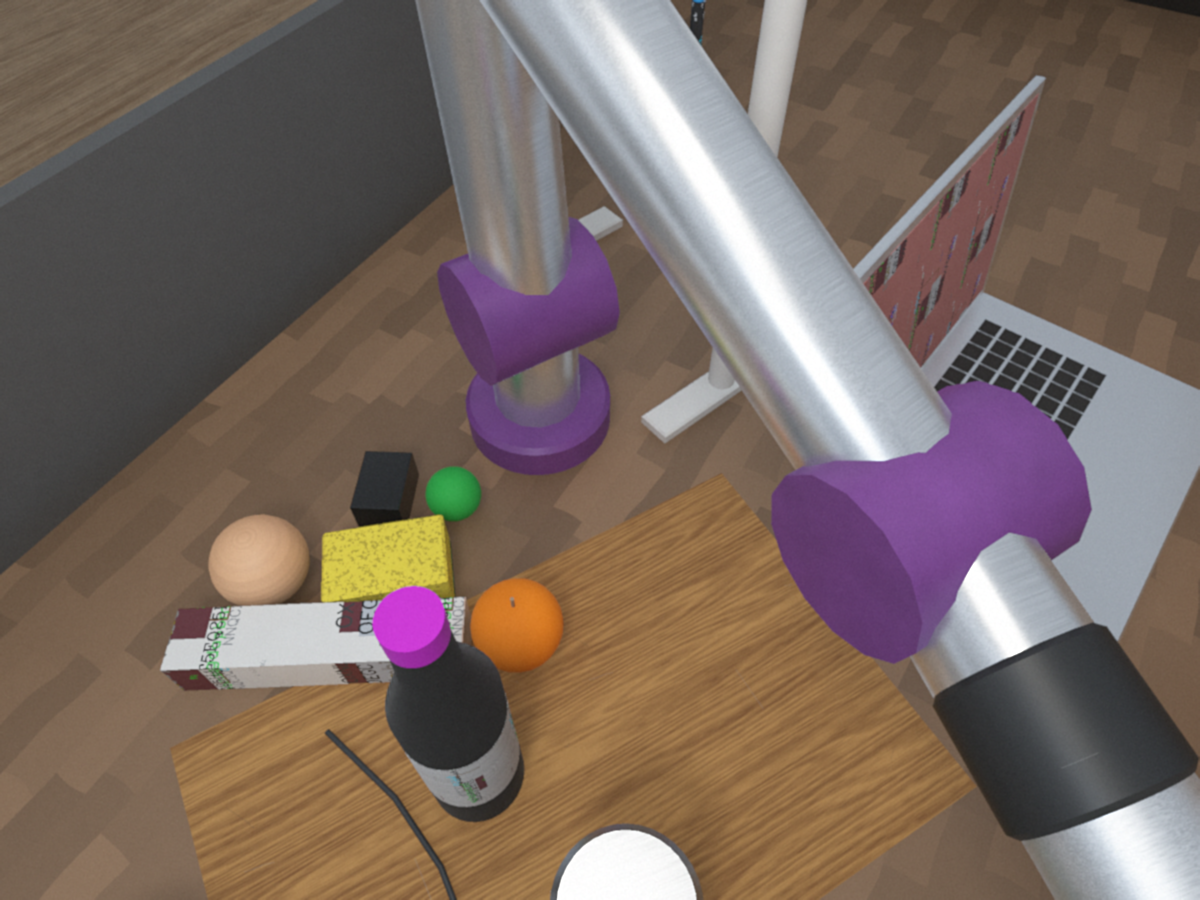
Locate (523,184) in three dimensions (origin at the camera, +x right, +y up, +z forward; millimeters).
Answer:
(-46, 158, 484)

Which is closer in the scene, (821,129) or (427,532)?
(427,532)

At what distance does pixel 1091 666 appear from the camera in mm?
298

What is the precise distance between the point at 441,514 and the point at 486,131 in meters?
0.284

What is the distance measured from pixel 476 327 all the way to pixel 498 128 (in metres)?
0.139

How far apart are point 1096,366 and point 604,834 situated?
1.973ft

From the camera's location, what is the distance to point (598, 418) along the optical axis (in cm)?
65.7

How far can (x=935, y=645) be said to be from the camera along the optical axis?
32.7 cm

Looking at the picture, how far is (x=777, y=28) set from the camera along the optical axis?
458 millimetres

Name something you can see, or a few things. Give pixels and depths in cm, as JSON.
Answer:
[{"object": "block", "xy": [384, 488], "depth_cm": 62.0}, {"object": "box", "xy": [285, 645], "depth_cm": 53.7}]

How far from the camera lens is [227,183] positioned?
0.703m

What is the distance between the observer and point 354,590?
560 millimetres

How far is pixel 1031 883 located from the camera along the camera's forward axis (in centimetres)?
48.6

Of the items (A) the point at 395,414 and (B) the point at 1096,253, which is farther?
(B) the point at 1096,253

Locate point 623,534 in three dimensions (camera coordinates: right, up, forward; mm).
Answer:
(18, -66, 631)

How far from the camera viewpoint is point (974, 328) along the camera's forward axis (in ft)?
2.452

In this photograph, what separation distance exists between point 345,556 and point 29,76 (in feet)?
8.715

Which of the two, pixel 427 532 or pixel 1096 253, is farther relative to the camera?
pixel 1096 253
